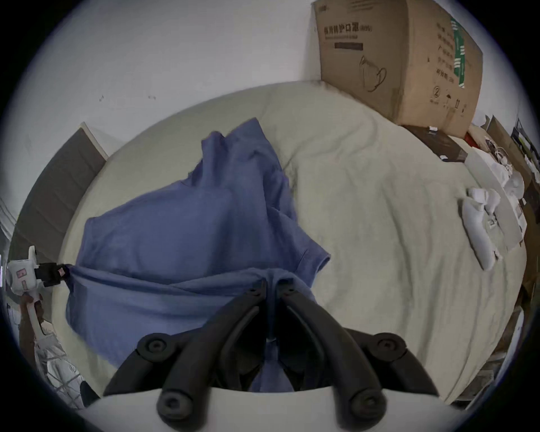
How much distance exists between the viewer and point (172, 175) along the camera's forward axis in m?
0.286

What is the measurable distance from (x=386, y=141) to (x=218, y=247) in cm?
36.6

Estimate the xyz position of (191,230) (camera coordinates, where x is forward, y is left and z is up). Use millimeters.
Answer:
(189, 101, -18)

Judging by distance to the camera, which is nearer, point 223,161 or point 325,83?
point 223,161

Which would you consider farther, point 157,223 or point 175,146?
point 175,146

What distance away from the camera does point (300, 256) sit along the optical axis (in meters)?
0.148

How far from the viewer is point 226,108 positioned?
480mm

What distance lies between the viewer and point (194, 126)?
43.2cm

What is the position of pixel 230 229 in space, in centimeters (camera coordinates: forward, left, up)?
(18.1, 4.6, -1.5)

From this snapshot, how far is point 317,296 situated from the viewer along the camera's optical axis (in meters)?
0.135

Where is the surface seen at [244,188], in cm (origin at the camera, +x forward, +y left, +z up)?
(19.8, 3.2, 3.5)

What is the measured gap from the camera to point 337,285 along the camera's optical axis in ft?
0.450

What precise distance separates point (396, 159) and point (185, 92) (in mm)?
965

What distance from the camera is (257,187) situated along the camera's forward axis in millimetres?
196

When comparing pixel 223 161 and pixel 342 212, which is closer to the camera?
pixel 342 212

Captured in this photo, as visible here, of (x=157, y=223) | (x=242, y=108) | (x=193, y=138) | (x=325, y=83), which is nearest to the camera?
(x=157, y=223)

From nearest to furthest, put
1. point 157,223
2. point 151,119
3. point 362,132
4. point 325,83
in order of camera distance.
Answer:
point 157,223
point 362,132
point 325,83
point 151,119

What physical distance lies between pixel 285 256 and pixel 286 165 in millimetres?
147

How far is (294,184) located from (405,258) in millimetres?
171

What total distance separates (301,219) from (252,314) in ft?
0.425

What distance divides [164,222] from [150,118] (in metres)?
0.935

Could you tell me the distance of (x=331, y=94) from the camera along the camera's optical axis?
45.1cm

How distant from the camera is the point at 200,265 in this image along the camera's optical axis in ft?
0.542
